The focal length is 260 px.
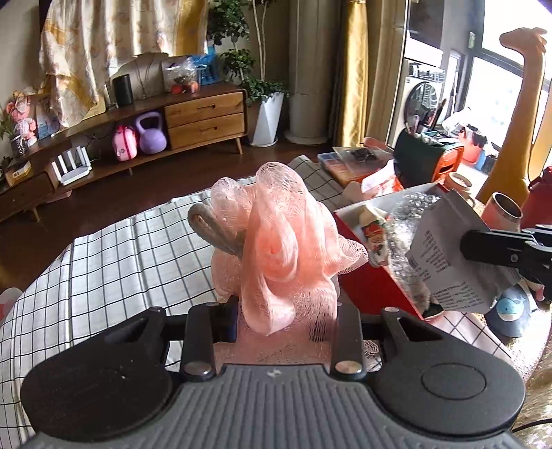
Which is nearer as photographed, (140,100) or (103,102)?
(103,102)

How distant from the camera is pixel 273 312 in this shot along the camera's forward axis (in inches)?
3.65

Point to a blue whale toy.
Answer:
(514, 311)

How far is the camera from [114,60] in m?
1.073

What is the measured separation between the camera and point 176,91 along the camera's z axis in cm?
139.7

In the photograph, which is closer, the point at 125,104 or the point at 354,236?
the point at 354,236

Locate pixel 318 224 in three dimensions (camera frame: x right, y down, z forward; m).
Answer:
(0.018, -0.002, 0.103)

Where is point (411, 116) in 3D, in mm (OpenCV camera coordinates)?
(1112, -911, 1731)

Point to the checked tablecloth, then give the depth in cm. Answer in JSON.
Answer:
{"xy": [121, 259], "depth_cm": 43.6}

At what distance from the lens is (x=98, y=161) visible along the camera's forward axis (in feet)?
4.681

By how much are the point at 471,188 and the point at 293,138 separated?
60.47 inches

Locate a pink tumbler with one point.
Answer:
(504, 211)

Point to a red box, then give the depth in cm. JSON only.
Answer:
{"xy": [373, 287], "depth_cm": 32.3}

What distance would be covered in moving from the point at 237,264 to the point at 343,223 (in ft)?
0.892

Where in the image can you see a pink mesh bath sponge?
(276, 249)

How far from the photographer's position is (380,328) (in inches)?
3.40

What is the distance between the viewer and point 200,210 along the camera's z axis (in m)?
0.111

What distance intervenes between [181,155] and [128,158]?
425 millimetres

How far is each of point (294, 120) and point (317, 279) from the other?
1.909 m

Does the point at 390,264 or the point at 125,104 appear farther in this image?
the point at 125,104

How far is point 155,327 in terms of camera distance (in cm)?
7.9

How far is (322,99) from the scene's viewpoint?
161.9 cm
